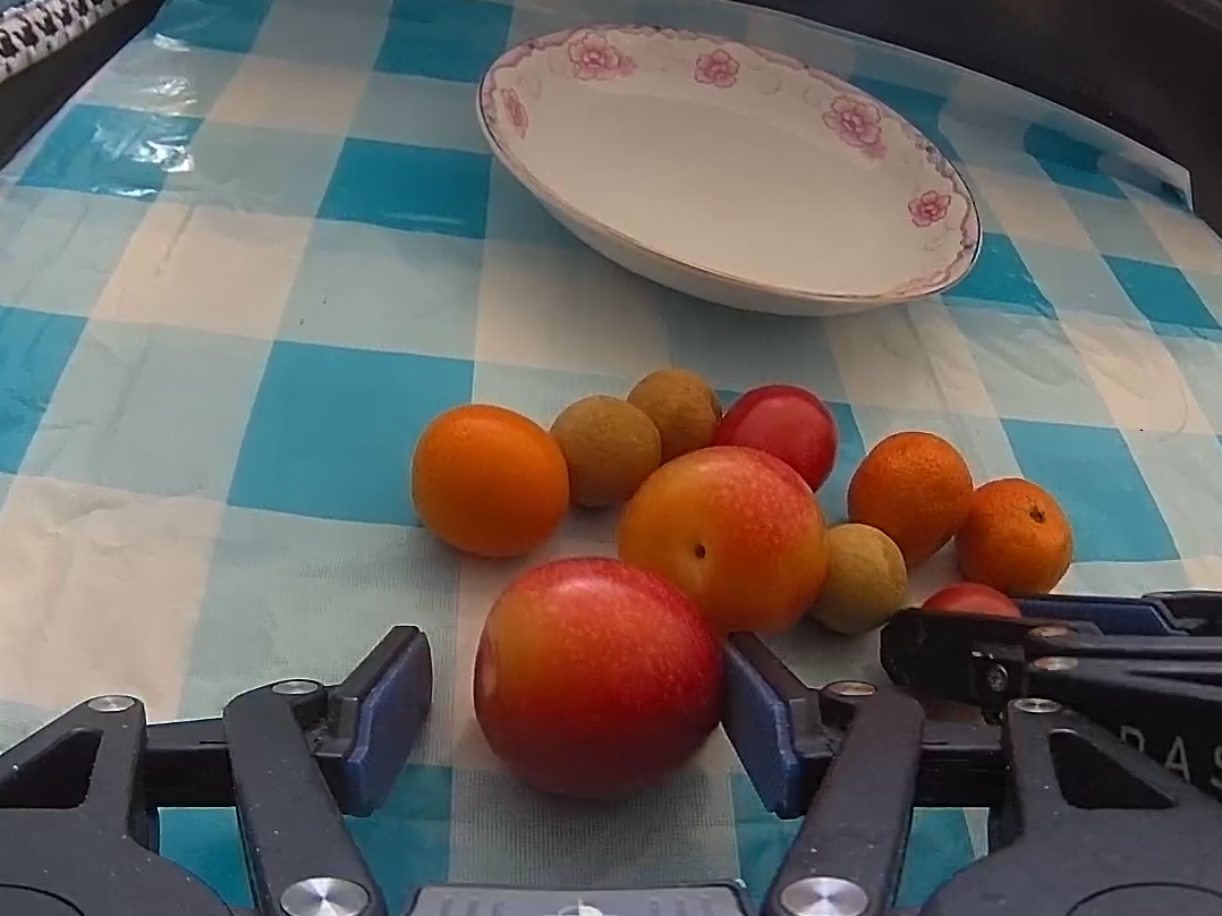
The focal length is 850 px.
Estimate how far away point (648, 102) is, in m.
0.331
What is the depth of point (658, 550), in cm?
16.6
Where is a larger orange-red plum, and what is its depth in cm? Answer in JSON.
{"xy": [724, 539], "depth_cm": 16.2}
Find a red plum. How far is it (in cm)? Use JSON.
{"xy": [596, 677], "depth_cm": 13.6}
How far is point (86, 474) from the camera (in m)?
0.181
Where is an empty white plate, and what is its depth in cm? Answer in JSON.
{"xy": [730, 187], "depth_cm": 30.3}
